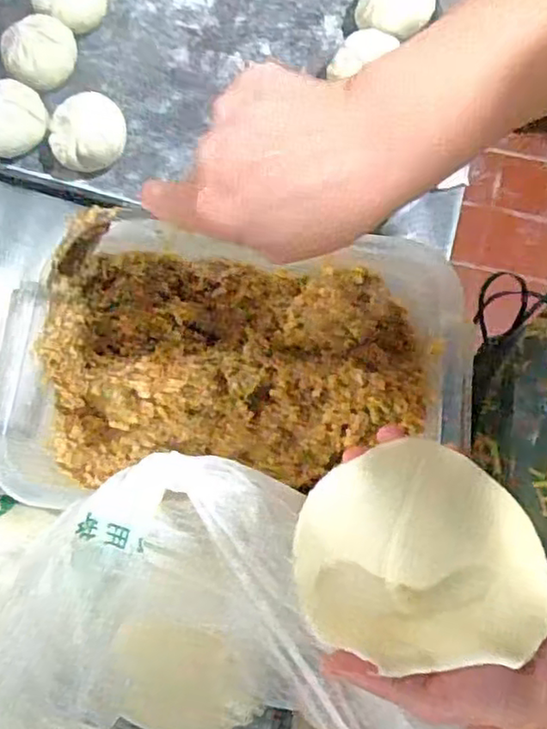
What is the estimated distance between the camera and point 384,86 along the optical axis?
28.5 centimetres

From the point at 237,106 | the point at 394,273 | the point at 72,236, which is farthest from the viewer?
the point at 394,273

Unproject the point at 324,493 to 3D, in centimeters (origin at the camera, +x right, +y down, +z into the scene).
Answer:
(2.6, 6.6, 33.7)

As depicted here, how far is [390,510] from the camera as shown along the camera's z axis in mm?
338

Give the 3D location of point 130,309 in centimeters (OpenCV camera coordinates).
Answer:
(-9.5, -3.6, 43.9)

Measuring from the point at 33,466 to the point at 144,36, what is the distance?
0.44m

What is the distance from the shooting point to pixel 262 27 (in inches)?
25.10

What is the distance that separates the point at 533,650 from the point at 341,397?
0.595 ft

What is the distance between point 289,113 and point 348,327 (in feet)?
0.53

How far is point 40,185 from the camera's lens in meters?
0.61

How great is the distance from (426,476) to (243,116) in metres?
0.20

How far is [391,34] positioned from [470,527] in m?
0.44

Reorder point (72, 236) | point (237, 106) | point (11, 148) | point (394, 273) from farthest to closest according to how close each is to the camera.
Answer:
point (11, 148) > point (394, 273) > point (72, 236) > point (237, 106)

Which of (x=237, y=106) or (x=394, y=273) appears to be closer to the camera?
(x=237, y=106)

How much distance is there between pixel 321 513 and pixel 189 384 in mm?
136

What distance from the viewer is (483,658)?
309 millimetres

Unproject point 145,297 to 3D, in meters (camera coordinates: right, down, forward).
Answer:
(-0.086, -0.045, 0.443)

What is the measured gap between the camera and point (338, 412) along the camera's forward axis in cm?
42.4

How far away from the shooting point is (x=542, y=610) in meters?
0.32

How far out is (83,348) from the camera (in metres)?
0.44

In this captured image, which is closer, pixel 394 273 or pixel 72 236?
pixel 72 236

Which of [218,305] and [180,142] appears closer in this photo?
[218,305]

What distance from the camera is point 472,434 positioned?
0.41 m
